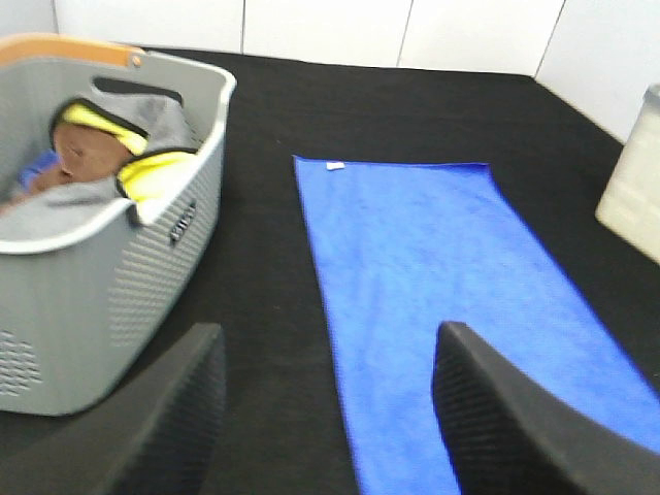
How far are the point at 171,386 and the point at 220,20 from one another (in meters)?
1.108

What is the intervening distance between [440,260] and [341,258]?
0.406 feet

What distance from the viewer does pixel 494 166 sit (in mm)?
844

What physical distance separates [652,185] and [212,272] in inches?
22.69

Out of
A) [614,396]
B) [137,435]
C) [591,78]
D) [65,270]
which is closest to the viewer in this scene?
[137,435]

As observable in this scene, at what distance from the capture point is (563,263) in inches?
25.77

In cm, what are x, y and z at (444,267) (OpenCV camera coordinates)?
(14.1, 5.1, 61.4)

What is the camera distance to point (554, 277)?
0.627 m

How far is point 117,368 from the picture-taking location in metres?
0.416

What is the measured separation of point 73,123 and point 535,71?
1082 mm

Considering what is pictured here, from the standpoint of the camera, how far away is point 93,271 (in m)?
0.336

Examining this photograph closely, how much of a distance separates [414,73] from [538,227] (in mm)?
575

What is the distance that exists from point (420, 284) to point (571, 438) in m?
0.518

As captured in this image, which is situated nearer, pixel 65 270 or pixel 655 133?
pixel 65 270

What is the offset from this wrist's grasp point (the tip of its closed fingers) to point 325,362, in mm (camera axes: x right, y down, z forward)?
(-3, 97, 357)

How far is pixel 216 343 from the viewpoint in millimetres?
110

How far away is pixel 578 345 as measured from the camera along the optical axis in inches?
21.30

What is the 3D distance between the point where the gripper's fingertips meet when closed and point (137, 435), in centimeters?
5.5

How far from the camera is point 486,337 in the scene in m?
0.532

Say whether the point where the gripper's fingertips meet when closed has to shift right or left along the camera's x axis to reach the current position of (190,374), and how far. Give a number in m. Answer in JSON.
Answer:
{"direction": "left", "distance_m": 0.025}

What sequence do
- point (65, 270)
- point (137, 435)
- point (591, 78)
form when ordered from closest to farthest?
point (137, 435) < point (65, 270) < point (591, 78)

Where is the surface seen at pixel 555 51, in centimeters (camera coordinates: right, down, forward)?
(52.7, -40.4, 119.3)

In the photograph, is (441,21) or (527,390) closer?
(527,390)

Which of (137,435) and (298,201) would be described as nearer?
(137,435)

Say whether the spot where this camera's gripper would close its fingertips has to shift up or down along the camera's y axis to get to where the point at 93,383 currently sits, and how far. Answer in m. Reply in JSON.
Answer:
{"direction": "down", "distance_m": 0.089}

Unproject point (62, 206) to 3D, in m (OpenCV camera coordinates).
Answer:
(-0.246, -0.017, 0.475)

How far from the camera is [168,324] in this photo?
19.29 inches
